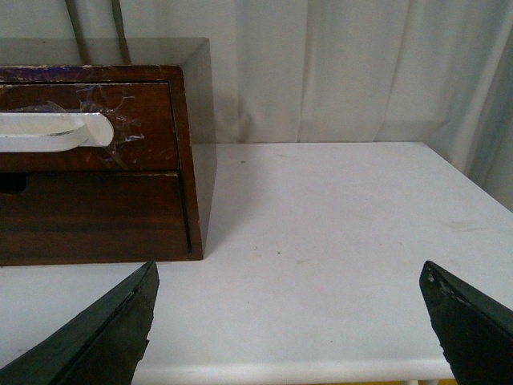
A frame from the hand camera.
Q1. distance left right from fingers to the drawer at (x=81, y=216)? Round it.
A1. The left/right displacement of the drawer at (x=81, y=216) relative to the tool tip is 0.19 meters to the left.

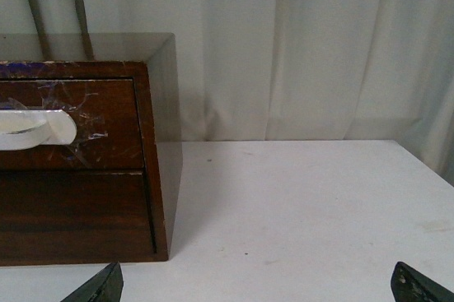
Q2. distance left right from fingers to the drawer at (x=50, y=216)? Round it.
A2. The left/right displacement of the drawer at (x=50, y=216) relative to the tool tip is 0.18 meters to the left.

